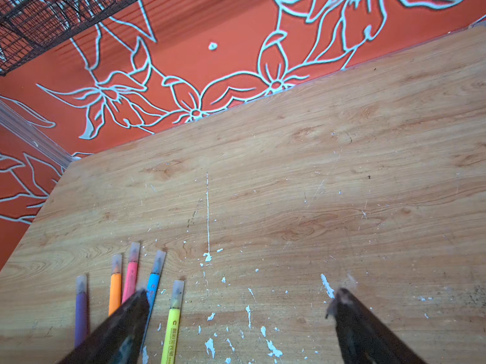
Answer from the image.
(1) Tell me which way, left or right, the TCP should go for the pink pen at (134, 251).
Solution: Left
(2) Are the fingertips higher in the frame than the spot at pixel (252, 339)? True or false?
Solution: True
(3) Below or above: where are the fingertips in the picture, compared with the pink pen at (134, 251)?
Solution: Below
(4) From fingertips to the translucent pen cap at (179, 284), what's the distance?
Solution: 10.2 inches
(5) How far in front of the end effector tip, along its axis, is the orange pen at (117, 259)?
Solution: 8.7 inches
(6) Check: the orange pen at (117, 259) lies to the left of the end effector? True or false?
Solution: True
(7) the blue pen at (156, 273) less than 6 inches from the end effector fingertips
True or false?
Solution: False
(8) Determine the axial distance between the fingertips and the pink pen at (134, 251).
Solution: 8.8 inches
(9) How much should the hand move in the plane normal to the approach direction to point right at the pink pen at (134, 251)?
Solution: 7.3 inches left and 7.5 inches down
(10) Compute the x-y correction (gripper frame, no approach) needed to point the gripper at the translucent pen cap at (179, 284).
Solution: 3.5 inches left and 7.4 inches down
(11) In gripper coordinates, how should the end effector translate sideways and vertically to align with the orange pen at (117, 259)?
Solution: 8.5 inches left and 8.1 inches down
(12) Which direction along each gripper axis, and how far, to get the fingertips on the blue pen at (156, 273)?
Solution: 5.2 inches left, 7.6 inches down and 7.1 inches forward
